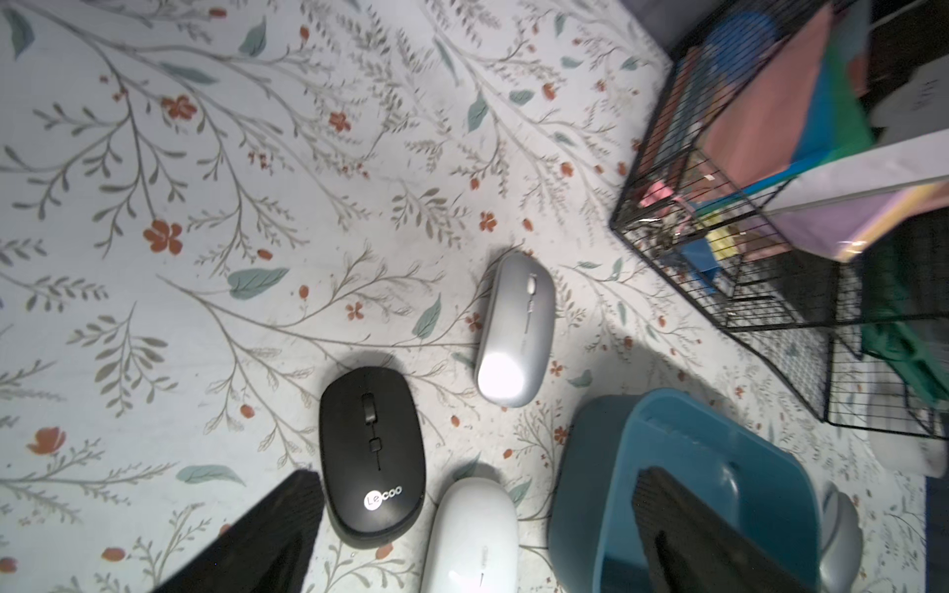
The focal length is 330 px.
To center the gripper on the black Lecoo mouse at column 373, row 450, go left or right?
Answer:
Left.
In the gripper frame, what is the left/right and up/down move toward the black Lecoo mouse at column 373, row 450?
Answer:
5.7 cm to the left and 7.2 cm down.
